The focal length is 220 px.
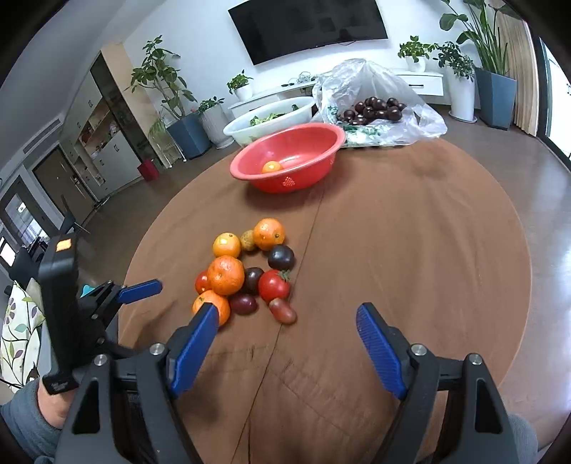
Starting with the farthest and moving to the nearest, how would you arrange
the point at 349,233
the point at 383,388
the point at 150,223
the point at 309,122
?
the point at 150,223, the point at 309,122, the point at 349,233, the point at 383,388

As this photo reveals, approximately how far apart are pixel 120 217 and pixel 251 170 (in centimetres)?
286.5

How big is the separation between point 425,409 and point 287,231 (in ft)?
0.819

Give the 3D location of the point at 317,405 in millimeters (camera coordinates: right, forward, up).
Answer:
(24, 137, -123)

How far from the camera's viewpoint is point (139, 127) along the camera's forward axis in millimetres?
2240

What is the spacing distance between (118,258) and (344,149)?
2045 mm

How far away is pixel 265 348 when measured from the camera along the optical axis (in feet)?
0.607

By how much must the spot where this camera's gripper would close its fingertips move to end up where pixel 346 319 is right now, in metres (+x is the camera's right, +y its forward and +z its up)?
(0.052, 0.050, -0.027)

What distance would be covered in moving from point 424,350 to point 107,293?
10.97 inches

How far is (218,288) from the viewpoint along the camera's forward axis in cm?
20.4

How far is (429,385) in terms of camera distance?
1.98 inches

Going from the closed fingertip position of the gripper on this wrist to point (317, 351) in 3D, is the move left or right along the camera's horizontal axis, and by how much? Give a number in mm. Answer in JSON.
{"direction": "right", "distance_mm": 25}

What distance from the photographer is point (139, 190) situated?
2627mm

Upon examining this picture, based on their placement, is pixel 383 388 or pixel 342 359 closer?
pixel 383 388

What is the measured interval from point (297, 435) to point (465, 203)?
1.036 ft

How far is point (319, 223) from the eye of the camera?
0.883 ft

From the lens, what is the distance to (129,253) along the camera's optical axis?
1.507 metres

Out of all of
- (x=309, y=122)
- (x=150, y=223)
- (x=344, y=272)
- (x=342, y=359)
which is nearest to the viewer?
(x=342, y=359)

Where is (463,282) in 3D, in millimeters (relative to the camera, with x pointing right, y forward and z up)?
(168, 157, -34)

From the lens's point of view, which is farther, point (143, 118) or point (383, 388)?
point (143, 118)

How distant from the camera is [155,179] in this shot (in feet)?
8.459

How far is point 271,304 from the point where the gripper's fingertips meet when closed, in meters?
0.068

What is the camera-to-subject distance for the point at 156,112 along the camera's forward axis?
2.243 meters

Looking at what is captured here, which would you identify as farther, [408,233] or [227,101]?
[227,101]

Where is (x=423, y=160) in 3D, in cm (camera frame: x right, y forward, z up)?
(22.7, 29.1, 14.5)

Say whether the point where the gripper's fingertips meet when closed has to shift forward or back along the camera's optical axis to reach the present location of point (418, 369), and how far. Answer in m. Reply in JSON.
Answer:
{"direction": "back", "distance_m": 0.070}
